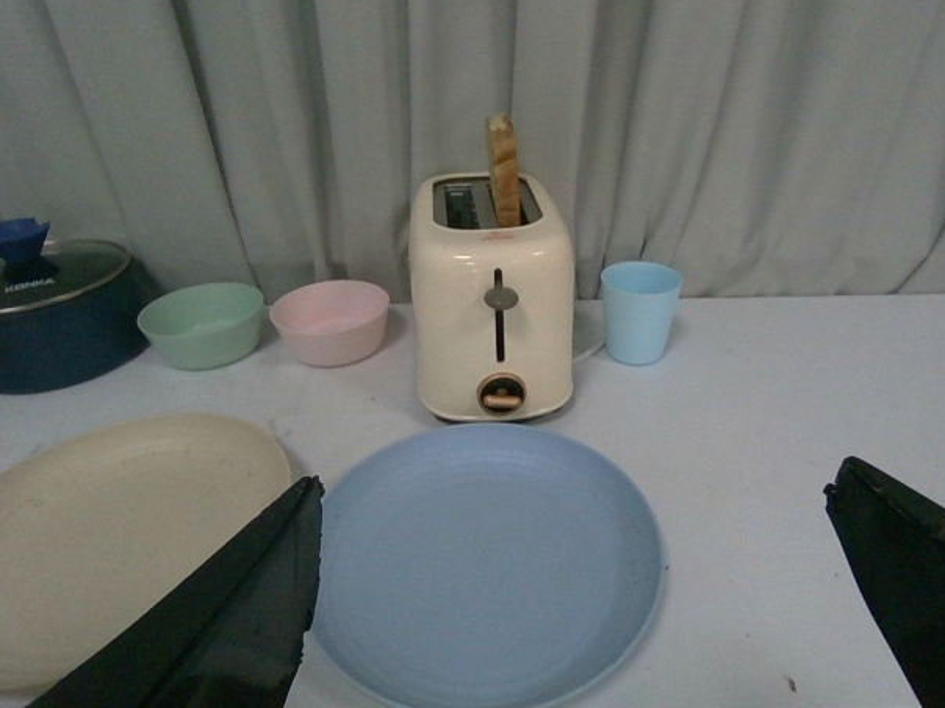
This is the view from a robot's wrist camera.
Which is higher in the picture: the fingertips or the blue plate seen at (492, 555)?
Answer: the fingertips
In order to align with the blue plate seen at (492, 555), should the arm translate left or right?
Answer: left
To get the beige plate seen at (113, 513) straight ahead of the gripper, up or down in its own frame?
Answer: down
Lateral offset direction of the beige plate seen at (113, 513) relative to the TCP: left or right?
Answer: left
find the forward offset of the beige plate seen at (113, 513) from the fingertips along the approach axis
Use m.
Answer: 0.239 m
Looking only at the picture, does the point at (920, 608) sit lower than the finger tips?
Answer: yes
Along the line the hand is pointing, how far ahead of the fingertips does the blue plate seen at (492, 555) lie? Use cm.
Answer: 20.5 cm
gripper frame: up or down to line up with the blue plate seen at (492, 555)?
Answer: down
